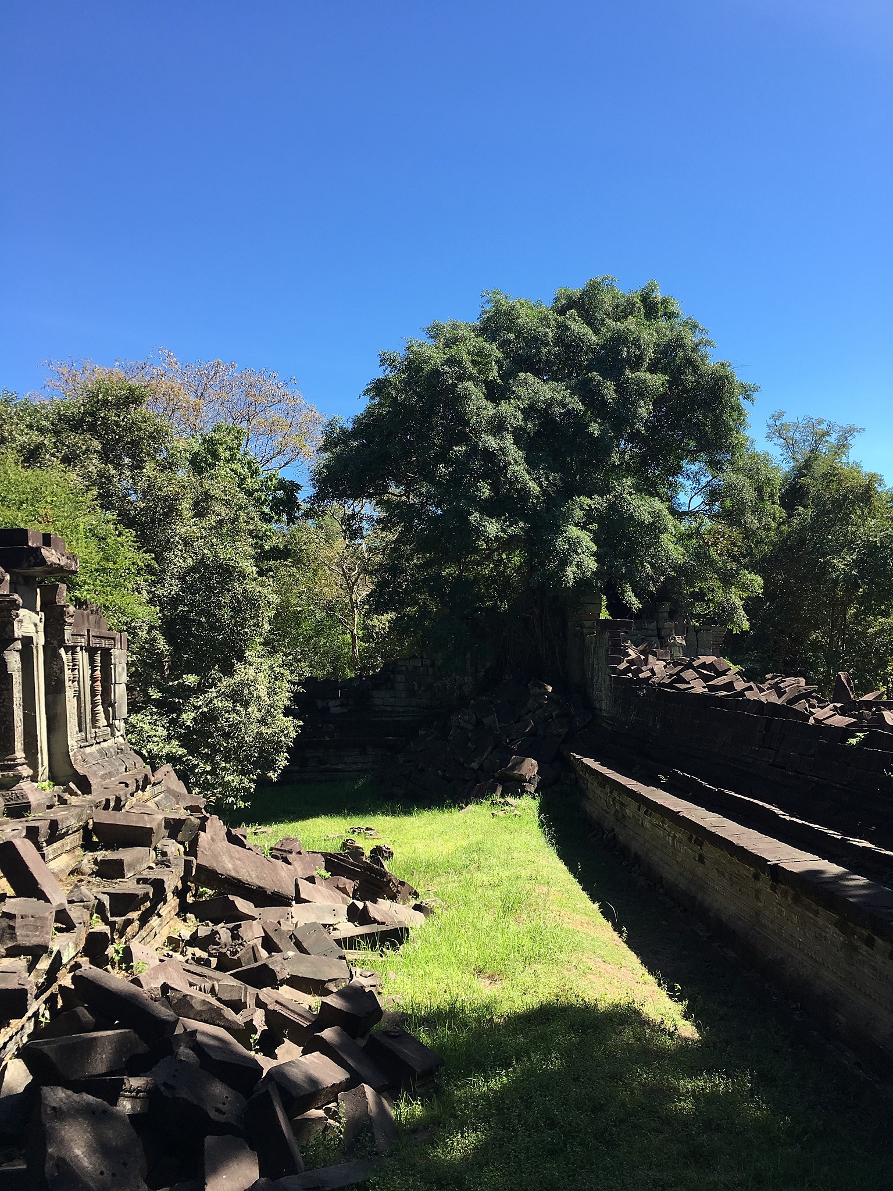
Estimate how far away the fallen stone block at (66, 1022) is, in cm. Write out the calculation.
Opposite edges: (34, 1034), (107, 1021)
Physical span: about 36.4 cm
Span in pixels = sqrt((107 - 34)^2 + (1034 - 1021)^2) = 74 px
Focal length: about 760 px
Distance from the camera = focal length * physical span / span in pixels = 760 * 36.4 / 74 = 373.8 cm
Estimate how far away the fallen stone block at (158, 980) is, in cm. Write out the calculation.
Opposite edges: (133, 983), (185, 971)
Physical span: about 31.7 cm
Span in pixels = sqrt((185 - 133)^2 + (983 - 971)^2) = 53 px
Distance from the camera = focal length * physical span / span in pixels = 760 * 31.7 / 53 = 454.6 cm
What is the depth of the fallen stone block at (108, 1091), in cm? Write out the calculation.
Opposite edges: (70, 1086), (151, 1091)
Physical span: about 34.6 cm
Span in pixels = sqrt((151 - 70)^2 + (1091 - 1086)^2) = 81 px
Distance from the camera = focal length * physical span / span in pixels = 760 * 34.6 / 81 = 324.6 cm
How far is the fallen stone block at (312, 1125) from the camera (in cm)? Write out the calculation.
Opposite edges: (293, 1134), (328, 1118)
Physical span: about 18.0 cm
Span in pixels = sqrt((328 - 293)^2 + (1134 - 1118)^2) = 38 px
Distance from the camera = focal length * physical span / span in pixels = 760 * 18.0 / 38 = 360.0 cm
